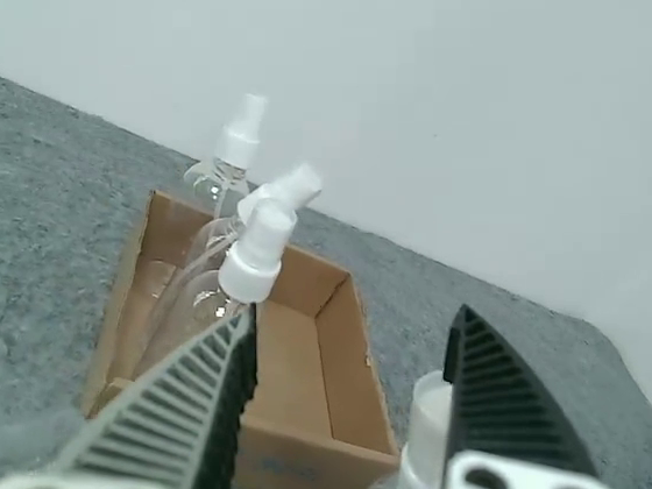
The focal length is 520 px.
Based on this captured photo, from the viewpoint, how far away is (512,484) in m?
0.07

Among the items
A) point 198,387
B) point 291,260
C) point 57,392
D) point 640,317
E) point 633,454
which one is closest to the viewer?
point 198,387

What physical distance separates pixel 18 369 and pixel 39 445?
0.06 metres

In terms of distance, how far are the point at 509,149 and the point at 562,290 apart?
0.27 meters

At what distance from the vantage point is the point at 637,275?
2.432 feet

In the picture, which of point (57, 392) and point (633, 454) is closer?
point (57, 392)

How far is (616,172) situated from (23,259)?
606 mm

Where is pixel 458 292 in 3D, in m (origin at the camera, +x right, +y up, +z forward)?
(0.165, -0.060, 0.657)

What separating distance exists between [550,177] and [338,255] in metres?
0.26

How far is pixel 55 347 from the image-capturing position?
1.020 feet

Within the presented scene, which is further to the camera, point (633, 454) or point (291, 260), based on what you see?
point (633, 454)

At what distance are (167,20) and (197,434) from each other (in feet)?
1.54

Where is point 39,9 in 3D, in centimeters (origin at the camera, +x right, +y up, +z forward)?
(-25.4, 20.8, 46.2)

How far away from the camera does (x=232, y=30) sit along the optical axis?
483mm

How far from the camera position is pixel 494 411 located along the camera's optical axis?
90 millimetres

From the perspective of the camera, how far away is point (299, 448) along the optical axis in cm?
29.0

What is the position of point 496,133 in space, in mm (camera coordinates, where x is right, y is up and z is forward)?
(184, 120, 568)

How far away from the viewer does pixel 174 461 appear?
84 millimetres

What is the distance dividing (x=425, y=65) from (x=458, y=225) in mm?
216

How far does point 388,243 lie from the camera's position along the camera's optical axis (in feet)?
2.17

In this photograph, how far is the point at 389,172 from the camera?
59.4 cm

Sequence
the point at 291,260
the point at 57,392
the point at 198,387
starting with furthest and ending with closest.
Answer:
the point at 291,260 → the point at 57,392 → the point at 198,387
